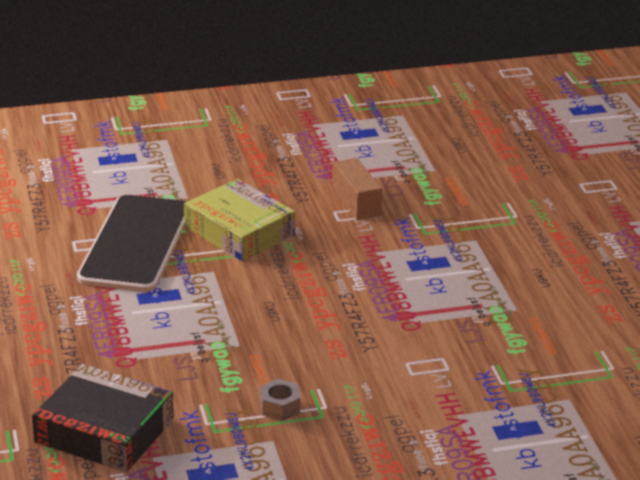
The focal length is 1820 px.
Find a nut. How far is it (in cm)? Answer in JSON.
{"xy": [280, 399], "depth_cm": 152.1}
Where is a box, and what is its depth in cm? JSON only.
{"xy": [357, 188], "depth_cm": 178.4}
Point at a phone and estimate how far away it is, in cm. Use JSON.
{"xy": [134, 243], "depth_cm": 173.8}
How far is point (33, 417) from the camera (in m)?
1.479
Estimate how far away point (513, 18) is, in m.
3.979
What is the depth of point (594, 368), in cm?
159.4
